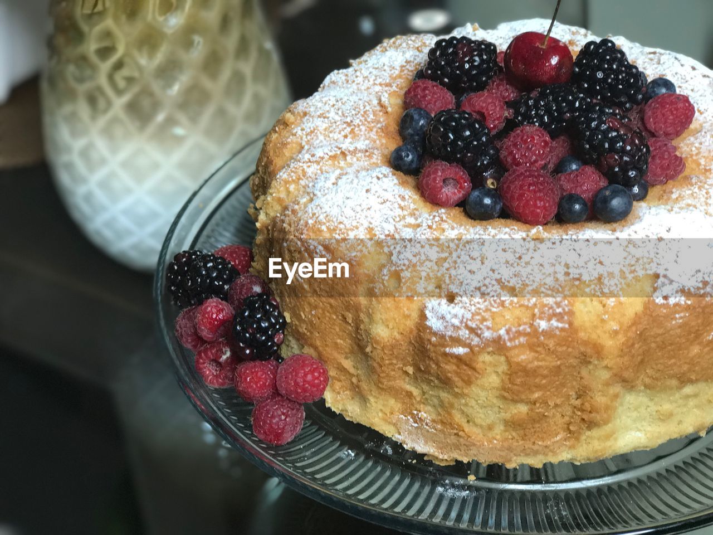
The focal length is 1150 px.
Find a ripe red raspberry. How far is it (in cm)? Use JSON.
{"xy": [530, 195], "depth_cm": 35.8}
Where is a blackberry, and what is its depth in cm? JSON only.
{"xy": [550, 107], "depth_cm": 38.3}
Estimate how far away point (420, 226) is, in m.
0.367
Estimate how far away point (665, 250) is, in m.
0.355
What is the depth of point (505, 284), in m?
0.354
